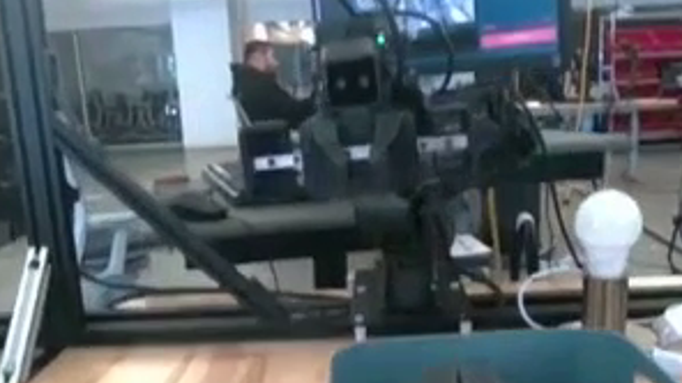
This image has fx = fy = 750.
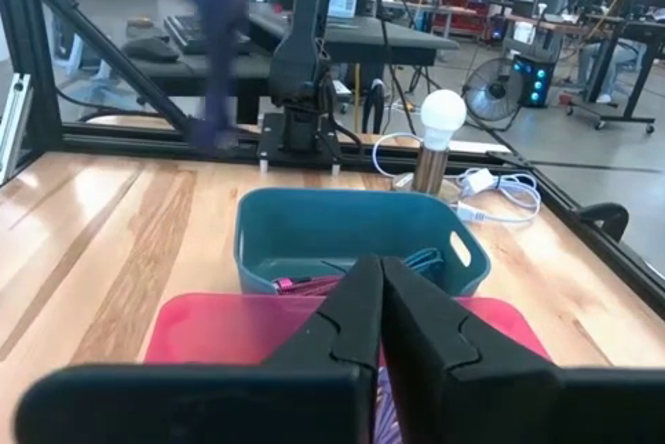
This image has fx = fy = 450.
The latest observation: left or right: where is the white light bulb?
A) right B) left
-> A) right
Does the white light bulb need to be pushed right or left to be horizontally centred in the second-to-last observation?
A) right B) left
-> B) left
